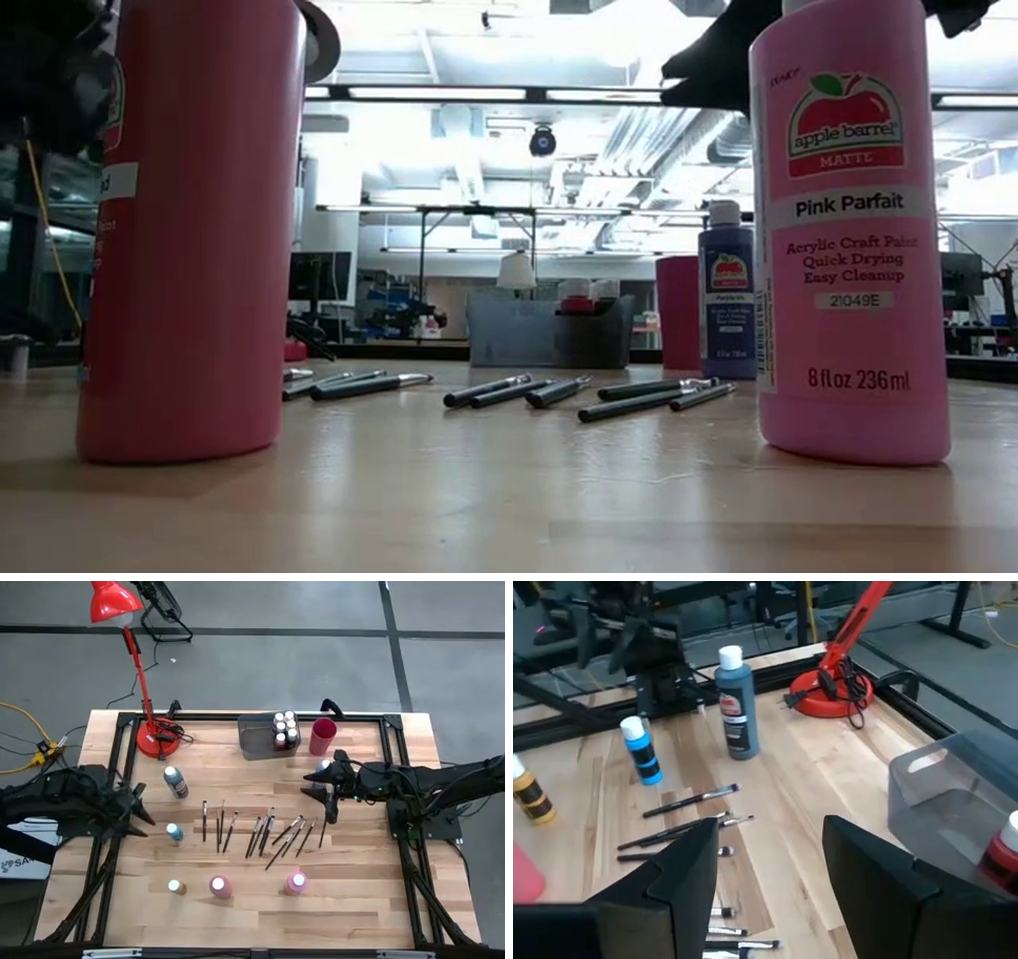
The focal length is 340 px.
Between the spot at pixel x=978, y=713 and the teal bottle at x=737, y=702, the distance is 2004 mm.
Seen from the camera, the spot at pixel x=1016, y=772 lies at a depth of 379 mm.
The teal bottle at x=737, y=702 sits 455 mm from the camera.
The scene depth at the spot at pixel x=987, y=713 is 2012 mm.
In this photo, of the spot at pixel x=883, y=914 and the spot at pixel x=812, y=671, the more distant one is the spot at pixel x=812, y=671.
Depth comparison of the spot at pixel x=541, y=655 and the spot at pixel x=893, y=828: the farther is the spot at pixel x=541, y=655.
By my estimate, the spot at pixel x=978, y=713 is 2007 mm from the camera.
The direct distance between the spot at pixel x=812, y=671 and the spot at pixel x=893, y=828 works out to 386 mm.
